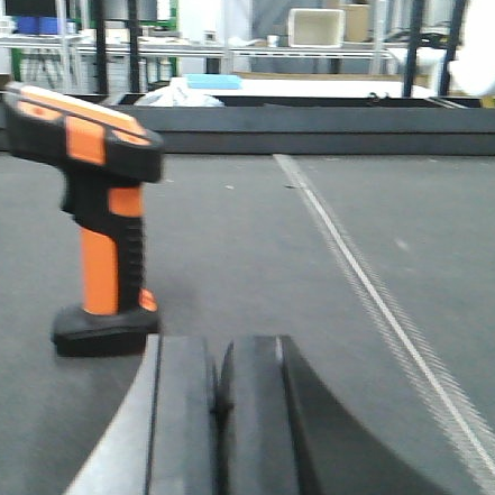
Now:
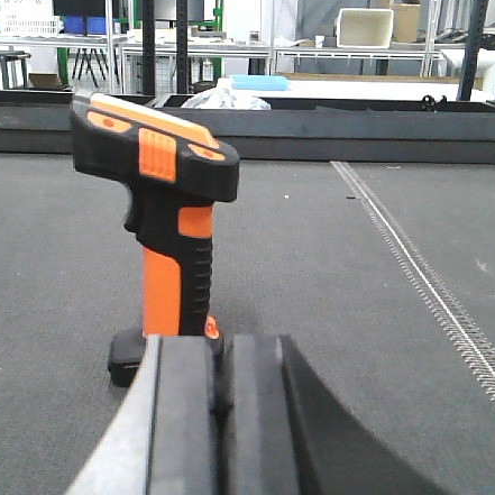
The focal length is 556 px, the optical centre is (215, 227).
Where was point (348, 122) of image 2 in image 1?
[289, 117]
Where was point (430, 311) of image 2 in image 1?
[351, 283]
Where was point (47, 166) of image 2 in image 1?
out of view
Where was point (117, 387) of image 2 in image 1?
[61, 357]
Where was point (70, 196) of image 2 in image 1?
[19, 191]
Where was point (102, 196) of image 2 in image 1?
[50, 190]
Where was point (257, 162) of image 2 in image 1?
[204, 156]
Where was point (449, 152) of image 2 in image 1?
[383, 144]
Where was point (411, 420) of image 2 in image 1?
[324, 373]
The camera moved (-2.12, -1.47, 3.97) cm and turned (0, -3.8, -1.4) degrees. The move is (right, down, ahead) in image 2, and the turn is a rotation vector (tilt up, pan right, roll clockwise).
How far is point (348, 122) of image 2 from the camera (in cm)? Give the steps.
Same point in image 1: (289, 117)
Lens distortion: small
Corrected for the turn = (289, 117) rotated by (0, 3.8, 1.4) degrees = (330, 118)
Disparity in x = 330 - 348 = -18 px
Pixels from centre = 330 - 215 = 115 px
Depth = (focal length × move right - pixels from centre × move ahead) / disparity = (556 × (-2.12) - 115 × 3.97) / (-18) = (-1178.72 - 456.55) / (-18) = -1635.27 / (-18) = 90.8 cm
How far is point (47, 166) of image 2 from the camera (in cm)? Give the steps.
Same point in image 1: out of view, so can't triangulate
Estimated depth ≈ 89.2 cm
